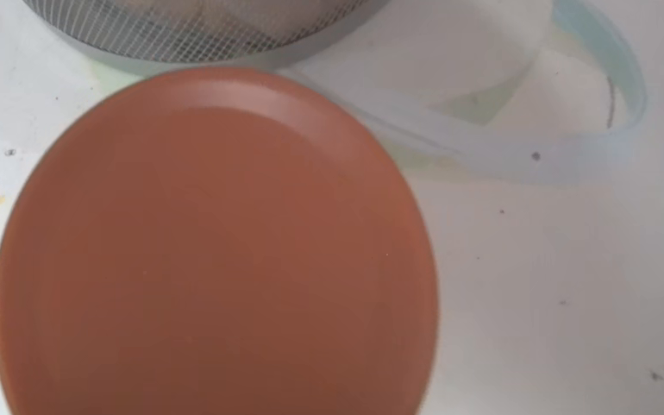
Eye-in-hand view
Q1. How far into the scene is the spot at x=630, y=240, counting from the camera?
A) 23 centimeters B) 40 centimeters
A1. A)

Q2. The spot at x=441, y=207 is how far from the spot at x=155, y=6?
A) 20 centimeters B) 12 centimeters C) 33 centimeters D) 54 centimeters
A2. B)

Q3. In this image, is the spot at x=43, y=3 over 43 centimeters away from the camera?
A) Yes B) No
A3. B)

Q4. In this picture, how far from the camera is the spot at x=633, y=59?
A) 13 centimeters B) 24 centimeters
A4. B)

